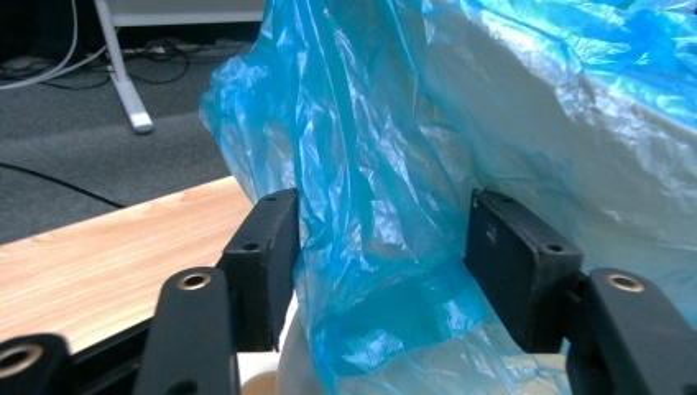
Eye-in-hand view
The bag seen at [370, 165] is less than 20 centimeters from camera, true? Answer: Yep.
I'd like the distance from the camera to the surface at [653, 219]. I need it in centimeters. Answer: About 8.2 centimeters.
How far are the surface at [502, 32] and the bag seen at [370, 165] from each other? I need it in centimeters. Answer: About 4.5 centimeters.
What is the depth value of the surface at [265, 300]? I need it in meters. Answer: About 0.070 meters.
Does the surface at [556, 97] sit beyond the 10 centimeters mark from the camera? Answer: Nope.
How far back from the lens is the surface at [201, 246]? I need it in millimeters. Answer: About 365 millimeters.
